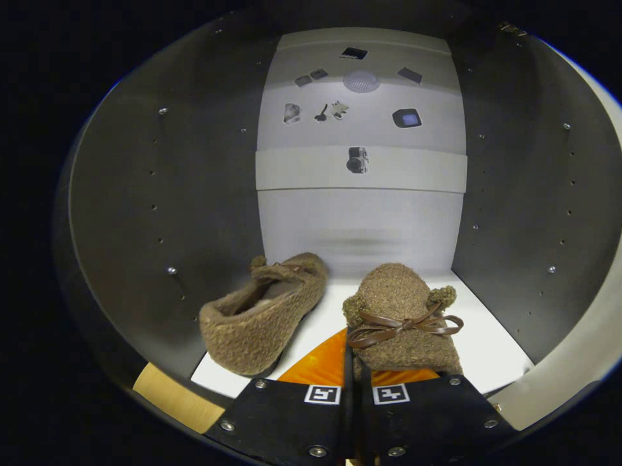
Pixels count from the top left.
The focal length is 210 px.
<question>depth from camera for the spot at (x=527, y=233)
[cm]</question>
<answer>Roughly 13.3 centimetres from the viewpoint.</answer>
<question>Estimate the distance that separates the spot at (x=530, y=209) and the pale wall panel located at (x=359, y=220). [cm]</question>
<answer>Straight line: 24.5 centimetres.</answer>
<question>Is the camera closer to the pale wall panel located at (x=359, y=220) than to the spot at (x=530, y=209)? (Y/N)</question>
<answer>N</answer>
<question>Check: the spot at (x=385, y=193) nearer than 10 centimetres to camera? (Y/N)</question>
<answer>N</answer>
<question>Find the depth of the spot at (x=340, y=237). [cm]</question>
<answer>Looks like 34.3 centimetres.</answer>
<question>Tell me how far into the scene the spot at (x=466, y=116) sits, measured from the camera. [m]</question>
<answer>0.228 metres from the camera.</answer>
